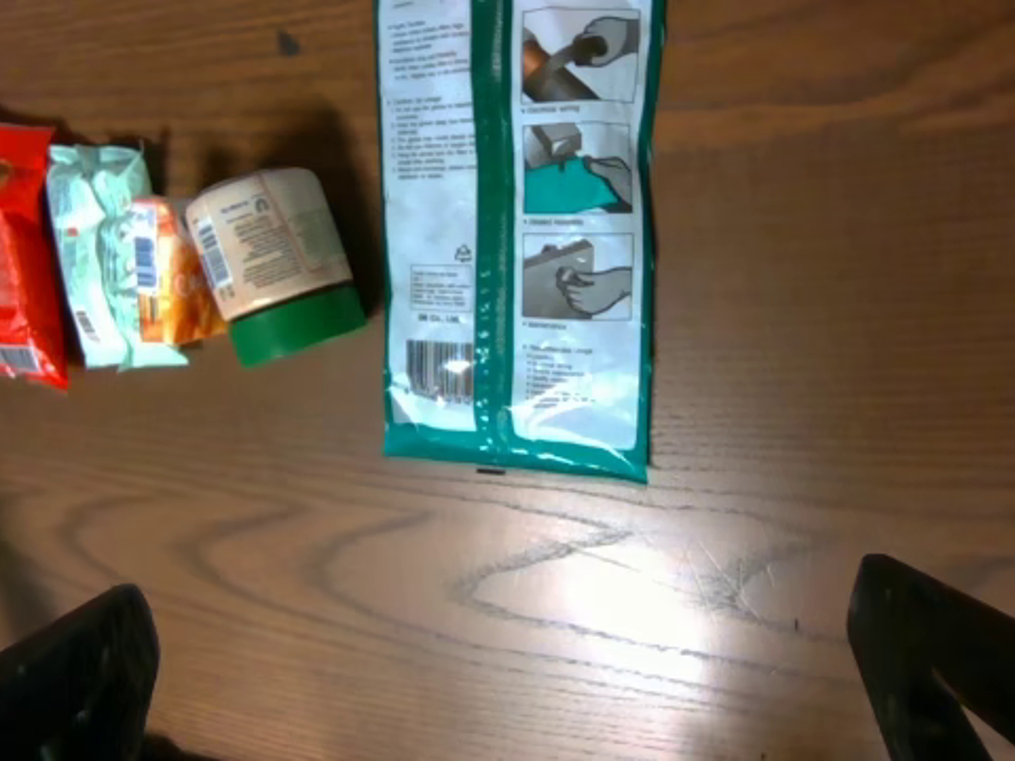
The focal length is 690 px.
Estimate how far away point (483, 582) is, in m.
0.382
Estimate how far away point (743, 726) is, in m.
0.350
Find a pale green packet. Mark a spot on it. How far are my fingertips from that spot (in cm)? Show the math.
Where the fingertips would meet: pixel (482, 629), depth ≈ 9.5 cm
Pale green packet: pixel (98, 176), depth ≈ 37.8 cm
Ahead = object depth − fingertip depth = 37.8 − 9.5 = 28.3 cm
Right of the fingertips ≈ -21.4 cm
Down from the fingertips ≈ -14.6 cm
Straight-line distance = √(ahead² + right² + down²) = √(28.3² + (-21.4)² + (-14.6)²) = 38.4 cm
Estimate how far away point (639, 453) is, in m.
0.327
